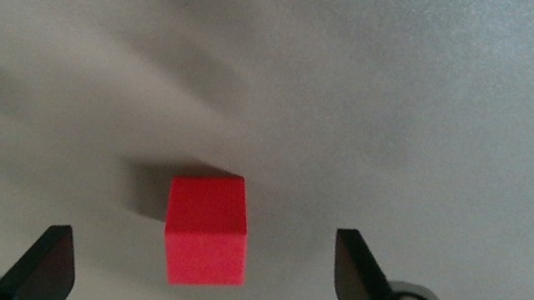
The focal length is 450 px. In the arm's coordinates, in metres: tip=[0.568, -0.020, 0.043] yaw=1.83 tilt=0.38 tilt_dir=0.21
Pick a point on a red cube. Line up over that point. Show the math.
Red cube: pixel (208, 212)
Where the gripper would land: (208, 214)
Gap right in the picture ≈ -0.001 m
Gap up in the picture ≈ -0.002 m
Picture right, in the arm's axes = (cos(yaw), sin(yaw)) = (cos(1.83), sin(1.83)) = (-0.256, 0.967)
Picture up, in the arm's axes = (-sin(yaw), cos(yaw)) = (-0.967, -0.256)
Move = gap right × picture right + gap up × picture up = -0.001 × (-0.256, 0.967) + (-0.002) × (-0.967, -0.256) = (0.002, 0.000) m
New position = tip + move = (0.568, -0.020) + (0.002, 0.000) = (0.570, -0.020) m
Distance to move = √(0.002² + 0.000²) = 0.002 m
Already lined up (within 0.02 m)? 0.002 < 0.02, so yes
